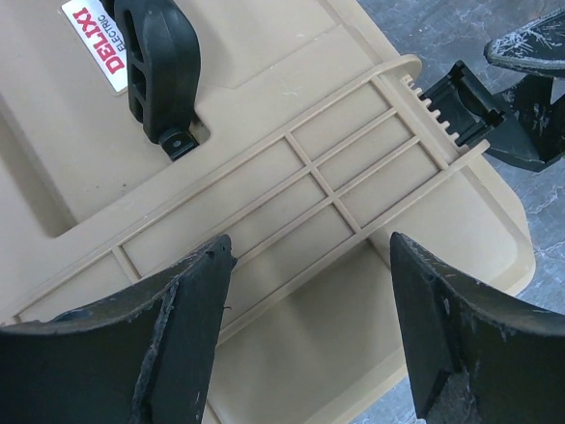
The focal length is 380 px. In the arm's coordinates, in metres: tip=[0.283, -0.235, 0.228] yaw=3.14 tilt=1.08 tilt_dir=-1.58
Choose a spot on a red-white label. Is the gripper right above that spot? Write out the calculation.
Red-white label: pixel (99, 34)
Going straight down, the gripper lands at: (309, 248)
Error right in the image ≈ -0.106 m
Error up in the image ≈ 0.110 m
Image right, in the arm's axes = (cos(yaw), sin(yaw)) = (cos(3.14), sin(3.14)) = (-1.000, 0.002)
Image up, in the arm's axes = (-sin(yaw), cos(yaw)) = (-0.002, -1.000)
Move = error right × image right + error up × image up = -0.106 × (-1.000, 0.002) + 0.110 × (-0.002, -1.000) = (0.106, -0.110) m
Goal = tip + move = (0.283, -0.235) + (0.106, -0.110) = (0.389, -0.345) m
Length of the move = √(0.106² + (-0.110)²) = 0.153 m
Lined up (within 0.02 m)? 0.153 ≥ 0.02, so no
